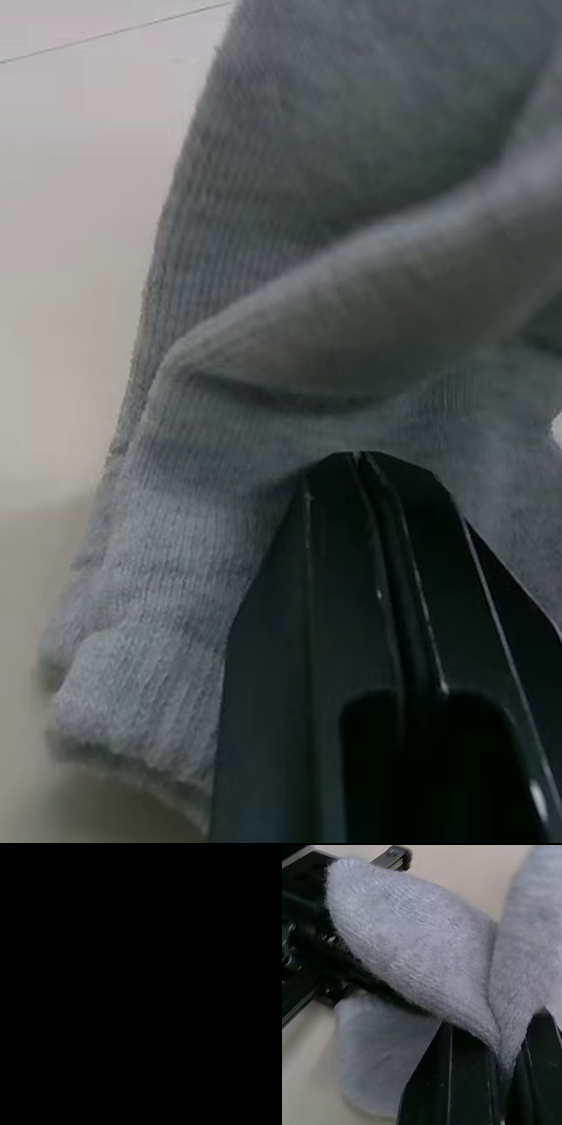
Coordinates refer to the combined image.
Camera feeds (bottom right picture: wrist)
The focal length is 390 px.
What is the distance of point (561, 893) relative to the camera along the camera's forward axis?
72 mm

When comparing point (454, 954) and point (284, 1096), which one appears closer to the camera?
point (454, 954)

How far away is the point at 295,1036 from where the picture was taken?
203 millimetres

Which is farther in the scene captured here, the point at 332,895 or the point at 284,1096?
the point at 284,1096

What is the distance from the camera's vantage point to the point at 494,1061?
6.5 cm

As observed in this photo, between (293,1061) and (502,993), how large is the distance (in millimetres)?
150

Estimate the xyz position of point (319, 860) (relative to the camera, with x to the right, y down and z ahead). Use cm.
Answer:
(-4.5, -5.5, 17.5)

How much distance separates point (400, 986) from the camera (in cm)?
7.4

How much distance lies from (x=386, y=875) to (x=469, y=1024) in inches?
1.55

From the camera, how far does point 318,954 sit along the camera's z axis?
0.17 meters

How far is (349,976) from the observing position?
17.2 centimetres

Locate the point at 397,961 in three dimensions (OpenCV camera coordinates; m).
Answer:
(-0.004, -0.004, 0.073)

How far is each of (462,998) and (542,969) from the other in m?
0.02

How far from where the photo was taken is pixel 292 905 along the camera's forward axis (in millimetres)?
157

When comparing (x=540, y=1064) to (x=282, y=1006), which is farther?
(x=282, y=1006)

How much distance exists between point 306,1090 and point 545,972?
14.4cm

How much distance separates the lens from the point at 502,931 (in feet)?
0.25
